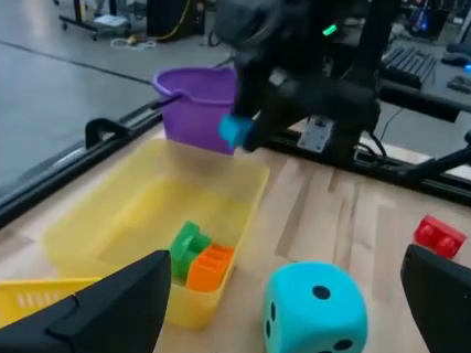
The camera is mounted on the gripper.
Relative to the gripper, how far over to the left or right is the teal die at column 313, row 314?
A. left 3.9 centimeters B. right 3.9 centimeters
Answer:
B
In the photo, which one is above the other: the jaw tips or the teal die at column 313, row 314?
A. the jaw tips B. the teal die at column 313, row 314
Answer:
A
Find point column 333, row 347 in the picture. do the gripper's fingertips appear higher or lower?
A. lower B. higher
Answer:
B
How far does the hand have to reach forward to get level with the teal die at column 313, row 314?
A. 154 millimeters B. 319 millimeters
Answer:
A
